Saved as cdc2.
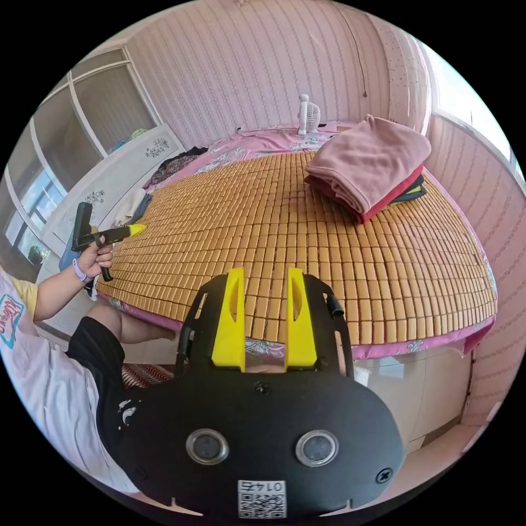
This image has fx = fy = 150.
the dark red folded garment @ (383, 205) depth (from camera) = 27.9 centimeters
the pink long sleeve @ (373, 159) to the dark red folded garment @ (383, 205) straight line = 11.2 centimeters
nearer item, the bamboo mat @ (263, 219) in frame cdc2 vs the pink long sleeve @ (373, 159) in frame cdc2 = the pink long sleeve
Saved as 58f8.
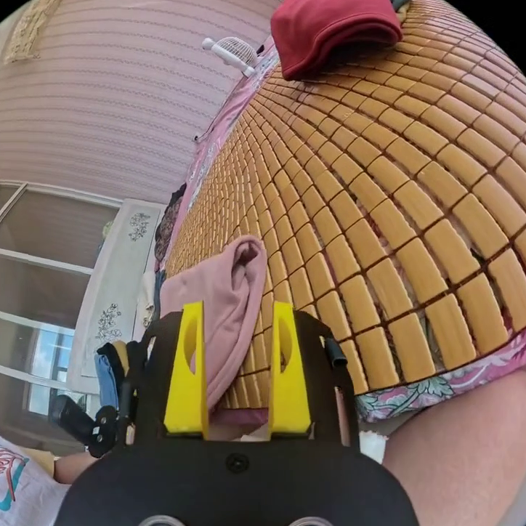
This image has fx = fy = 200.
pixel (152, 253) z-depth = 161.4 centimeters
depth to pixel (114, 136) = 137.5 centimeters
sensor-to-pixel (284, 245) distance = 22.5 centimeters
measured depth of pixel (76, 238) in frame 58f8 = 145.6 centimeters
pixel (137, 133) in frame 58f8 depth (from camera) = 143.9 centimeters
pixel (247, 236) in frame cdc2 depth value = 38.7 centimeters
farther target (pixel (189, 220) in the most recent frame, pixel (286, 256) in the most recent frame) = pixel (189, 220) in the most recent frame
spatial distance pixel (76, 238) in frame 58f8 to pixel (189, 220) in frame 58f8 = 158.6 centimeters
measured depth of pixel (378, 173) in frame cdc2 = 24.7 centimeters
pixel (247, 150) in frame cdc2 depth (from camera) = 81.6 centimeters
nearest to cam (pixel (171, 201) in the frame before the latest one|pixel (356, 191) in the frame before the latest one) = pixel (356, 191) in the frame before the latest one
